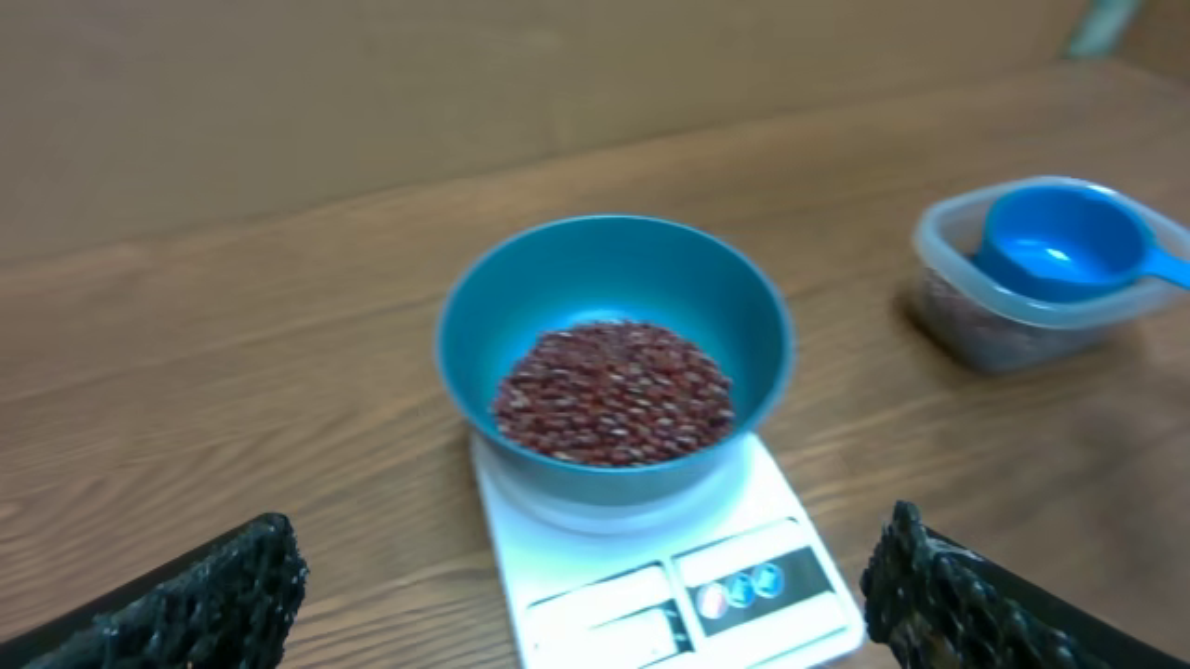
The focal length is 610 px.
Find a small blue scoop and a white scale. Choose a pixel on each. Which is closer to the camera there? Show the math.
Small blue scoop: pixel (1068, 249), depth ≈ 41.2 cm
White scale: pixel (683, 582), depth ≈ 28.6 cm
Depths: 28.6 < 41.2
Closer to the camera: white scale
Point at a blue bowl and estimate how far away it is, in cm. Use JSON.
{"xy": [608, 266], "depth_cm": 36.2}
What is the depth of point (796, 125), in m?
0.646
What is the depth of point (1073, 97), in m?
0.686
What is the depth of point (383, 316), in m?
0.446
